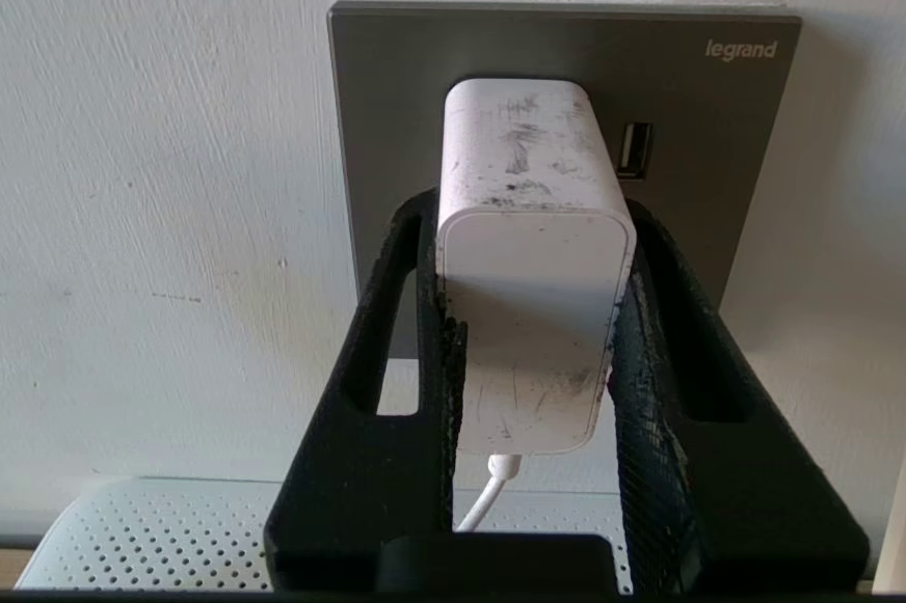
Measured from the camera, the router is 8.4 inches away.
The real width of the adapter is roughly 1.1 inches.
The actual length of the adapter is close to 2.7 inches.
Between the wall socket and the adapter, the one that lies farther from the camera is the wall socket.
